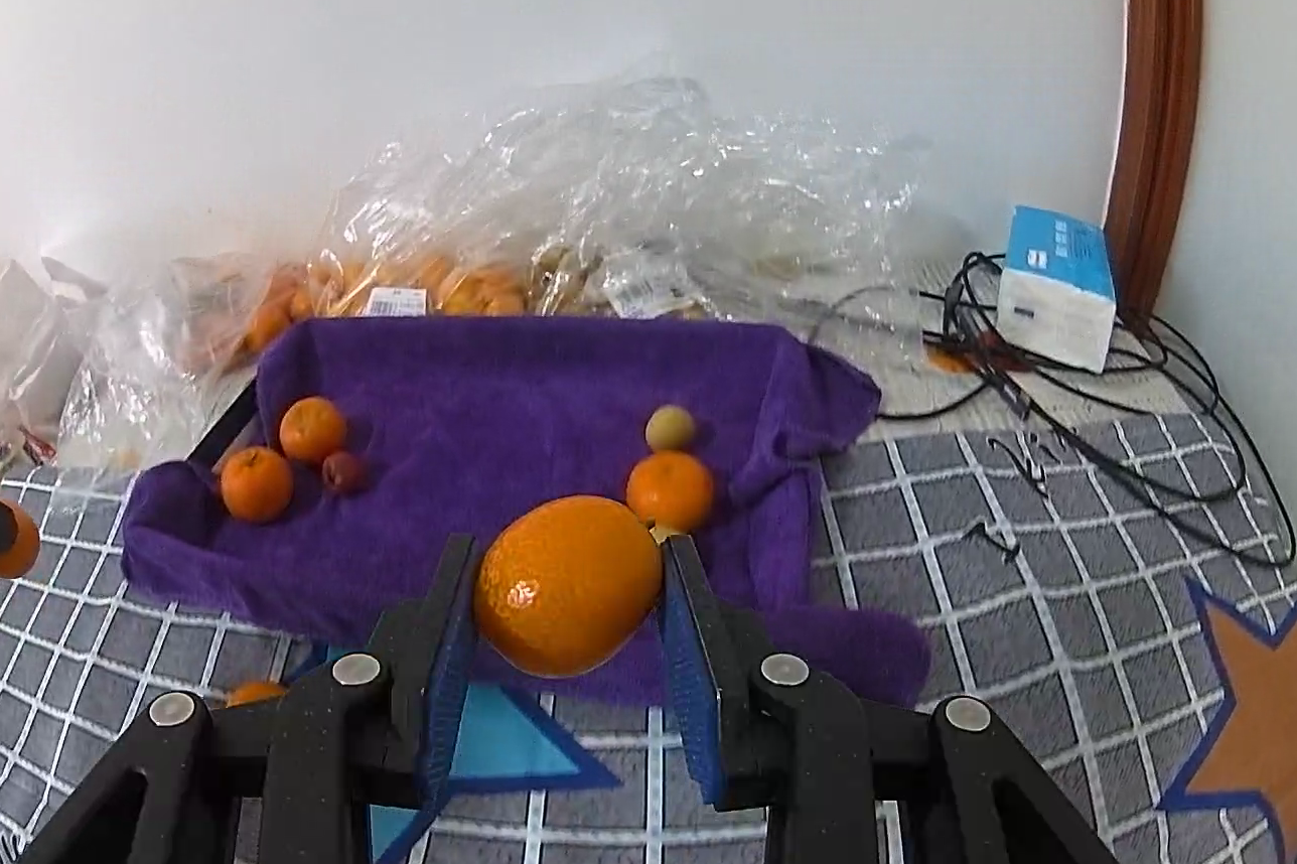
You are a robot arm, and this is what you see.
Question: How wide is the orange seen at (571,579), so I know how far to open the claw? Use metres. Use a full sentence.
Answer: The real width of the orange seen at (571,579) is roughly 0.034 m.

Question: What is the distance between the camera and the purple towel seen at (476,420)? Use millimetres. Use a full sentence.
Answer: The purple towel seen at (476,420) appears at a camera distance of 359 mm.

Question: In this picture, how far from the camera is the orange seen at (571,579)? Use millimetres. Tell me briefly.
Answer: The depth of the orange seen at (571,579) is 102 mm.

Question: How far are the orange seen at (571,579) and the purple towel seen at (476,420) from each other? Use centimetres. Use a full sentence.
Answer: The straight-line distance between the orange seen at (571,579) and the purple towel seen at (476,420) is 26.4 cm.

